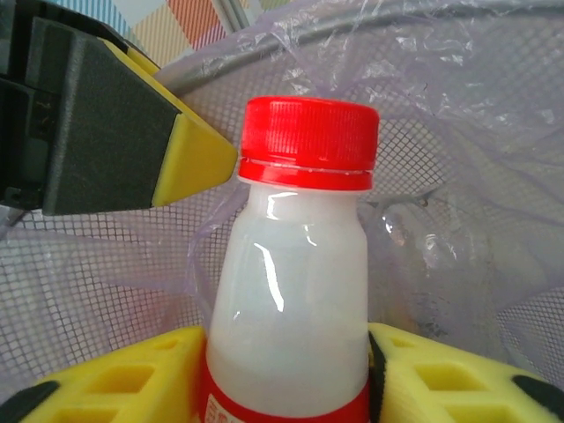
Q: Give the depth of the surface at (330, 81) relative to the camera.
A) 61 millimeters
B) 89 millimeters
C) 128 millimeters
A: C
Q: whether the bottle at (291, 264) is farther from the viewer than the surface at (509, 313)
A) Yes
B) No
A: B
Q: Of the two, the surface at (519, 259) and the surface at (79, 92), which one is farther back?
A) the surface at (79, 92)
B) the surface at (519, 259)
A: B
